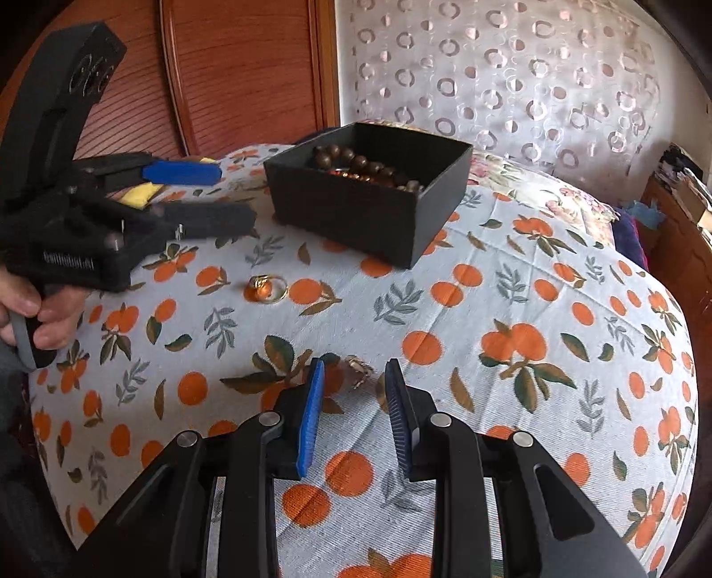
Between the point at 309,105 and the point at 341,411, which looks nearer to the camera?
the point at 341,411

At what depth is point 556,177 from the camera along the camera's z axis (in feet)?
4.630

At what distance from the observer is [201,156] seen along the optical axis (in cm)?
73.3

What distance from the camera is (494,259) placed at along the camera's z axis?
0.182m

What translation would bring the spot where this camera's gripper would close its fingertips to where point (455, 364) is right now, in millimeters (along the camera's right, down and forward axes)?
(51, -3, 4)

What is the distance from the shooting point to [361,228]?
0.567 ft

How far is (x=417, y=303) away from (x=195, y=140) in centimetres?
93.4

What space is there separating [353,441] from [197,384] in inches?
3.59

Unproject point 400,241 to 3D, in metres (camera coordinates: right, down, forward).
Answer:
(0.027, -0.035, 0.161)

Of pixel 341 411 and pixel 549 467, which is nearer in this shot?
pixel 549 467

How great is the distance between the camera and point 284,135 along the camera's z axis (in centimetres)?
101.7

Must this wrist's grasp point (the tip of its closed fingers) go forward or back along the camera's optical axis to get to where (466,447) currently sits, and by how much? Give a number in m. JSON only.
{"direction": "back", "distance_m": 0.064}

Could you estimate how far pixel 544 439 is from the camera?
100 millimetres

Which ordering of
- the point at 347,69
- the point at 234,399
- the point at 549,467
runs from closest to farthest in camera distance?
the point at 549,467
the point at 234,399
the point at 347,69

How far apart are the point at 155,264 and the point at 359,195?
0.194m

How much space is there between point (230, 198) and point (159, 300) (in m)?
0.144

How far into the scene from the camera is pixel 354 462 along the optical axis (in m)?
0.105

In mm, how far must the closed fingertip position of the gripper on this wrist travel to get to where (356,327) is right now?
31

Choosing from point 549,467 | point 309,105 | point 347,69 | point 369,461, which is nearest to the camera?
point 549,467

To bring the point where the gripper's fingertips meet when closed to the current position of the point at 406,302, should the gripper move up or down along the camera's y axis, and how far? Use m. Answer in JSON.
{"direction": "up", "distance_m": 0.035}

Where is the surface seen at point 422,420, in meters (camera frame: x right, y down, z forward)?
(0.022, 0.039, 0.080)

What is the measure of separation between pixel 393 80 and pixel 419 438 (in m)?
2.259

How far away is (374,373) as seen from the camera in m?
0.133

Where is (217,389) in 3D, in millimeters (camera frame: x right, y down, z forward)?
(-74, 48, 129)

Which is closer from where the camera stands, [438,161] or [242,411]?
[242,411]

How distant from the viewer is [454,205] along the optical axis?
0.209 meters

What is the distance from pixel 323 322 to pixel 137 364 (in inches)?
5.22
